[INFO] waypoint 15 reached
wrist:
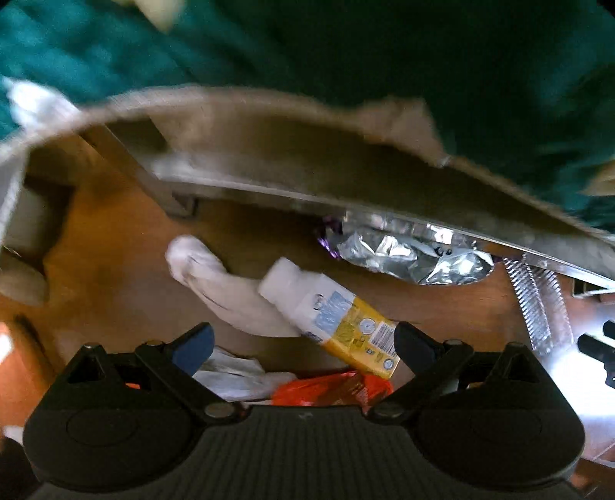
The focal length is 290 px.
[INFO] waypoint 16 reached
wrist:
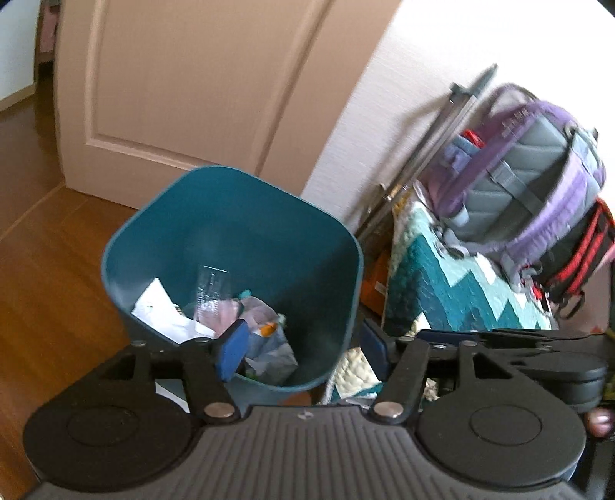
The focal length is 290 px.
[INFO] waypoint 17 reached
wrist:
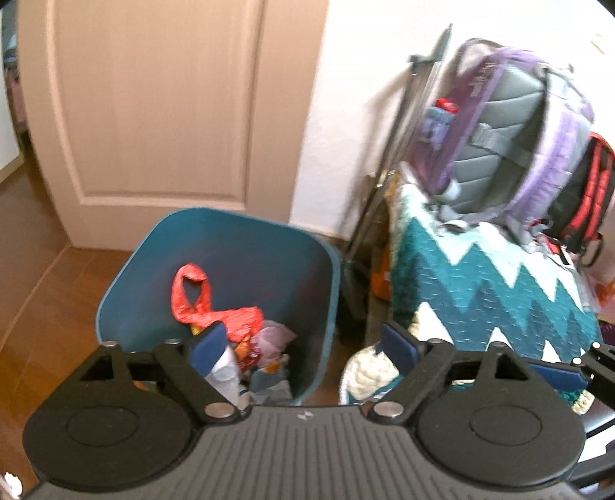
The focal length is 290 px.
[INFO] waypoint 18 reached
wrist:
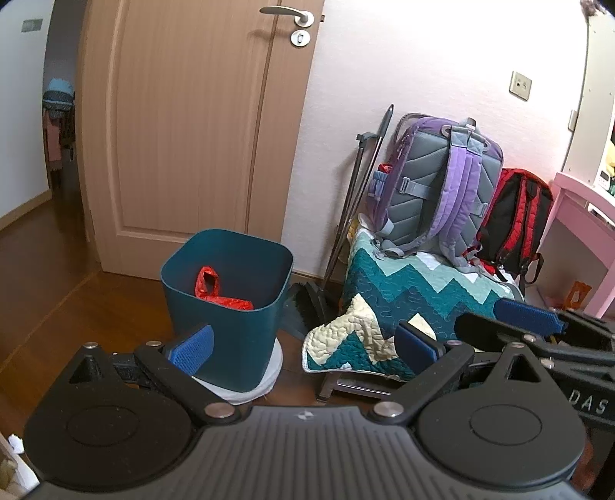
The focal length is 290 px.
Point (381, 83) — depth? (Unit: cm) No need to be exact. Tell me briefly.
Point (381, 83) lies at roughly 76 centimeters from the camera.

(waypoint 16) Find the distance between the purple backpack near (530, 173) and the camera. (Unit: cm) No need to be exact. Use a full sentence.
The camera sees the purple backpack near (530, 173) at a depth of 42 centimeters.

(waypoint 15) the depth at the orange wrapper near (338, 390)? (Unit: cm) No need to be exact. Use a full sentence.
The camera is separated from the orange wrapper near (338, 390) by 23 centimeters.

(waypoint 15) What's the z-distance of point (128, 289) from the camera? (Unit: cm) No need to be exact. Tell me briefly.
The range from the camera to point (128, 289) is 26 centimeters.

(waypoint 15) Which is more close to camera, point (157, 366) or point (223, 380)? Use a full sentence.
Looking at point (157, 366) and point (223, 380), the camera sits closer to point (157, 366).

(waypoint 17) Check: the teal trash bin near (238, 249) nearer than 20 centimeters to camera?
no

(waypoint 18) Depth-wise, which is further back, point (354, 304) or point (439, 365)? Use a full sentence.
In terms of distance to the camera, between point (354, 304) and point (439, 365) the larger belongs to point (354, 304).

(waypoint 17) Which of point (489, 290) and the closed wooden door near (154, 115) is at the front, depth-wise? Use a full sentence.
For point (489, 290) versus the closed wooden door near (154, 115), closer to the camera is point (489, 290).

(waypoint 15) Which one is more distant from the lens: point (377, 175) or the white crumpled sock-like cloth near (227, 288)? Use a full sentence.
As for point (377, 175) and the white crumpled sock-like cloth near (227, 288), the farther away is the white crumpled sock-like cloth near (227, 288).

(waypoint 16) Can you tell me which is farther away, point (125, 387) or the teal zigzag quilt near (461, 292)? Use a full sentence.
Between point (125, 387) and the teal zigzag quilt near (461, 292), the one lying at greater depth is the teal zigzag quilt near (461, 292).

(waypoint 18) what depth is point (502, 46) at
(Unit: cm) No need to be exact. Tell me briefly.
The camera depth at point (502, 46) is 58 centimeters.

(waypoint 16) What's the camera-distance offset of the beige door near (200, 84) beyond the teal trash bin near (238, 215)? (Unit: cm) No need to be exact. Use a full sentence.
The depth offset of the beige door near (200, 84) relative to the teal trash bin near (238, 215) is 15 centimeters.

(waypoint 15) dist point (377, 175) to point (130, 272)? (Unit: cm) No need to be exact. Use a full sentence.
Measured in 3D, the distance from point (377, 175) to point (130, 272) is 26 centimeters.

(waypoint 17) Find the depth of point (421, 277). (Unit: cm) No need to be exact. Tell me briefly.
In camera coordinates, point (421, 277) has a depth of 43 centimeters.

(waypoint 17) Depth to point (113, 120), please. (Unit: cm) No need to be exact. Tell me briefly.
In camera coordinates, point (113, 120) has a depth of 51 centimeters.

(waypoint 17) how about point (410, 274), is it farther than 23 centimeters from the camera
yes

